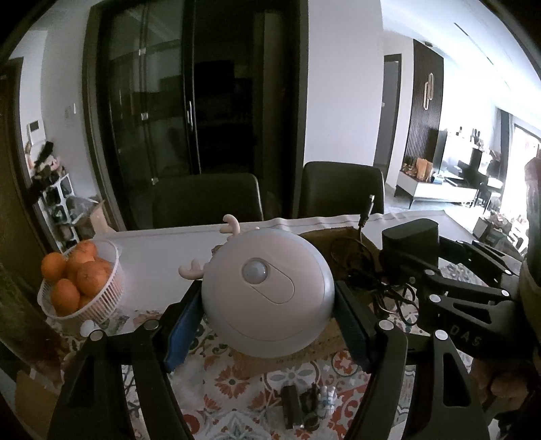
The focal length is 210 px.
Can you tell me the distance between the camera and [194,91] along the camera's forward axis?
1088mm

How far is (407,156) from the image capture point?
2.226 m

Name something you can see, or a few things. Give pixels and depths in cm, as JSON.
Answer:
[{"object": "round white night light", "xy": [267, 291], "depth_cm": 9.3}, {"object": "tiny figurine", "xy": [304, 403], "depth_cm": 21.7}]

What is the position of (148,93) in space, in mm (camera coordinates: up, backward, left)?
(918, -1007, 805)

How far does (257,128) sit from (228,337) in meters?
1.545

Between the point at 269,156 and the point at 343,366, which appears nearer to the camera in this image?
the point at 343,366

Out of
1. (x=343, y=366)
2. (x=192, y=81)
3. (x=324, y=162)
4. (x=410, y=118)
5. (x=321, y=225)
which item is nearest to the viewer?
(x=343, y=366)

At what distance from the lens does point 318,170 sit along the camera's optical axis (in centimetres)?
77.4

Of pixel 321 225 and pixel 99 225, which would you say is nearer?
pixel 321 225

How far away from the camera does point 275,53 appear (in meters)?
1.090

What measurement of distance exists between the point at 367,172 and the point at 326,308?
83.3cm

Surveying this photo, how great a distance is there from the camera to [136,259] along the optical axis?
0.465m

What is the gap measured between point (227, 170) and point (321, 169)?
930 millimetres

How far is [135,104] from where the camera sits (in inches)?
40.29

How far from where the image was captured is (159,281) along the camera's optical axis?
1.355 feet

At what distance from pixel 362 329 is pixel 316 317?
0.083ft

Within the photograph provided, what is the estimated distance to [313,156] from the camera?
1.353 metres

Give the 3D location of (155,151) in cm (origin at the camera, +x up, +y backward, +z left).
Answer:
(56.3, -126.0, 81.4)
